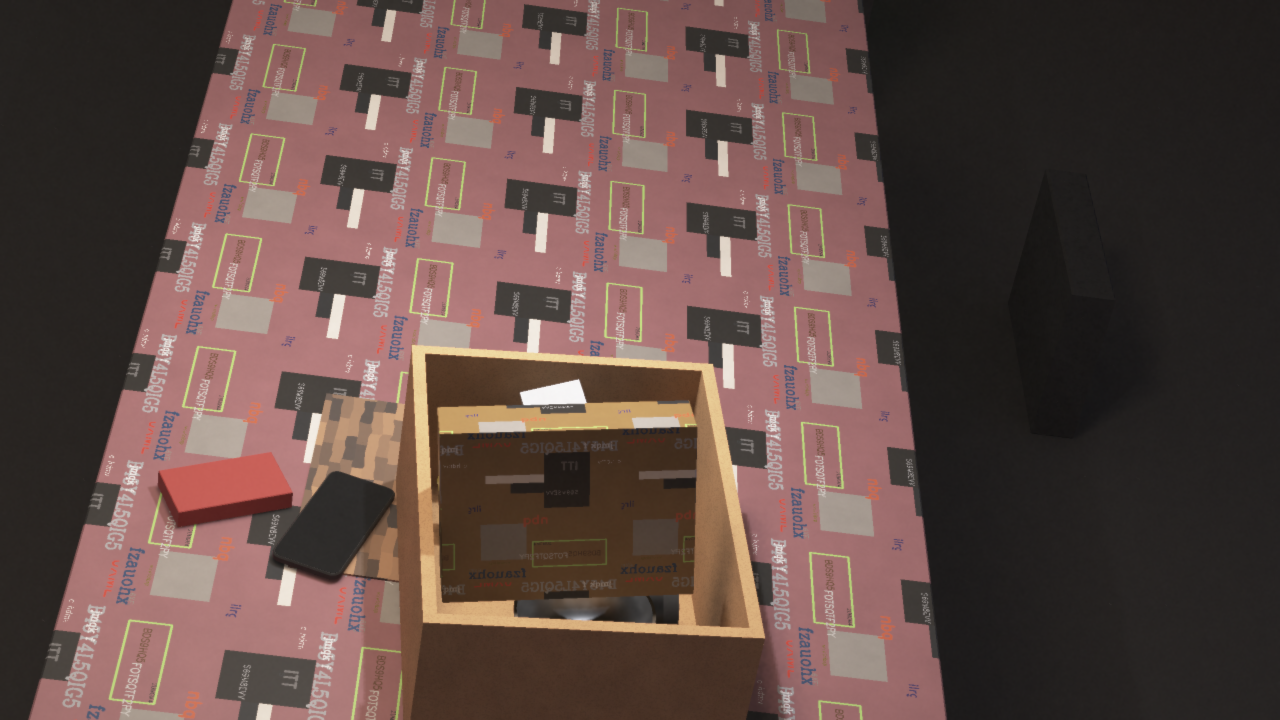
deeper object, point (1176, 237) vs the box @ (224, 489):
point (1176, 237)
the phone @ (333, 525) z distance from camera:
260 cm
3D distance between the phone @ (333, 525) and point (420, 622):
33 cm
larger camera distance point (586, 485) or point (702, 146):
point (702, 146)
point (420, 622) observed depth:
229 cm
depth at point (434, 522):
263 cm
